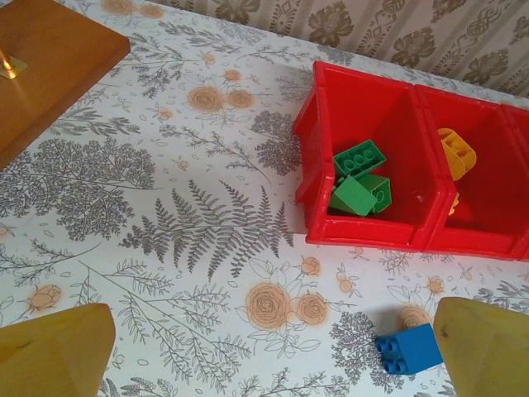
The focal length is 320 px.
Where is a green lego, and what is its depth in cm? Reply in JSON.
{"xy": [377, 185], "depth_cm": 33.3}
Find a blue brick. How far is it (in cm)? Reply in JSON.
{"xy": [410, 351], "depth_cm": 26.3}
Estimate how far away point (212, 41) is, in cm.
42.2
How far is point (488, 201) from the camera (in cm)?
37.5
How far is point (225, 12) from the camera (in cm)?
45.5
